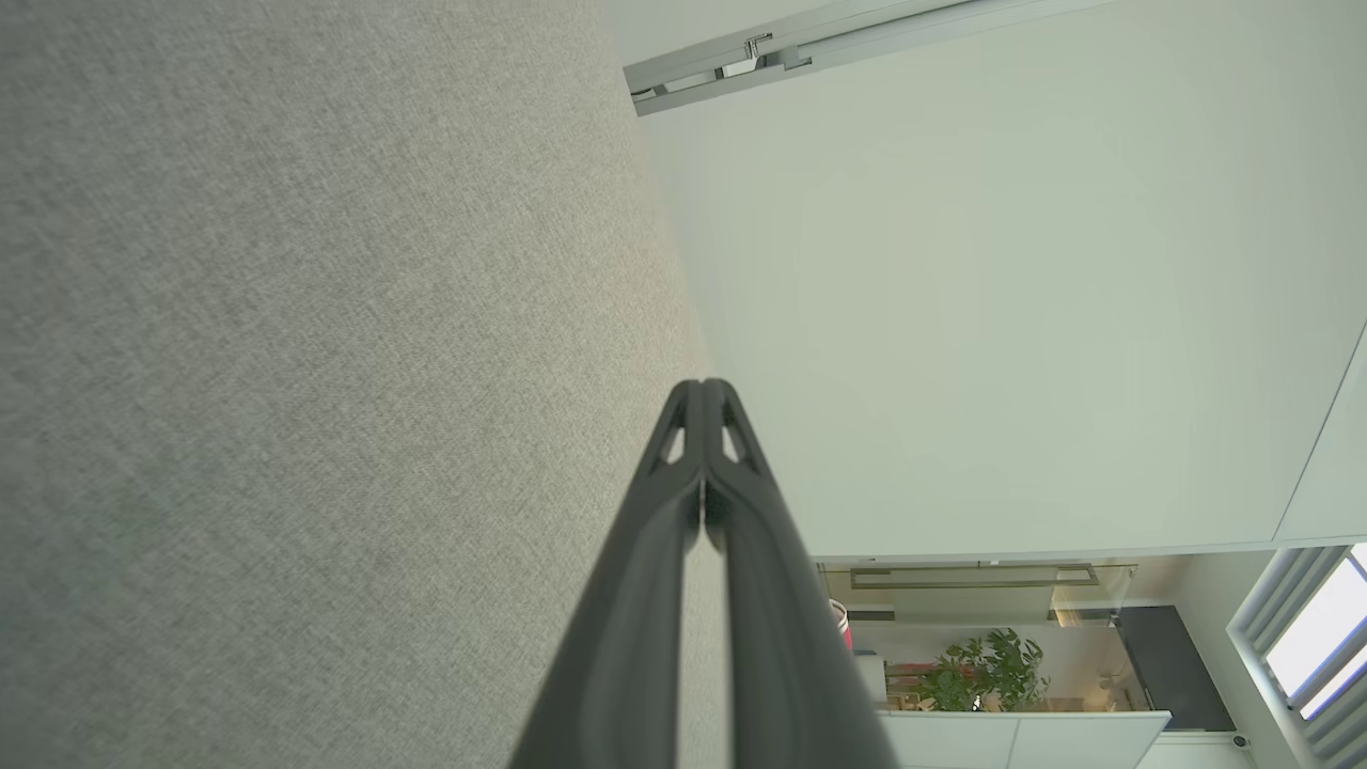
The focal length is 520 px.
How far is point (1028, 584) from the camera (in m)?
3.294
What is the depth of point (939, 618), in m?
3.617
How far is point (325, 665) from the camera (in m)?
0.139
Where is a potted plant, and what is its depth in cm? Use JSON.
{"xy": [983, 668], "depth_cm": 341.4}
